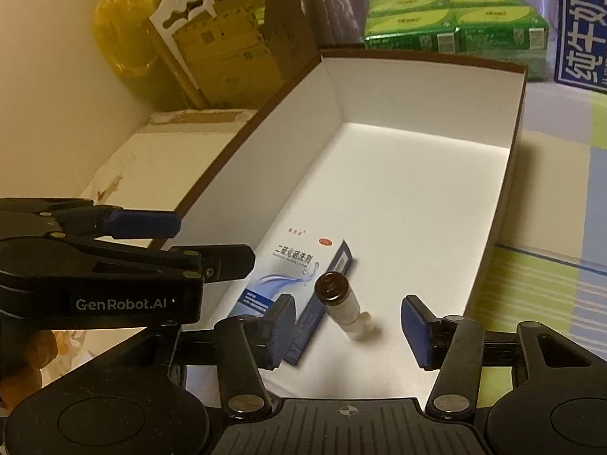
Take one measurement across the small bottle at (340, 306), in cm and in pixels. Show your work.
Actual size: about 2.3 cm
Edges: (328, 315), (355, 296)
Size in pixels = sqrt((355 - 328)^2 + (315 - 296)^2) = 33 px
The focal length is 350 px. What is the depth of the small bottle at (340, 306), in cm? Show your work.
Distance = focal length * actual size / size in pixels = 350 * 2.3 / 33 = 24.4 cm
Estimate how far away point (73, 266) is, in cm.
8.7
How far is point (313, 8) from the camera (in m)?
1.51
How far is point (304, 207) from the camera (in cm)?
39.8
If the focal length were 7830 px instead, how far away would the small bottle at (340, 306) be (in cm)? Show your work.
Distance = focal length * actual size / size in pixels = 7830 * 2.3 / 33 = 545.7 cm
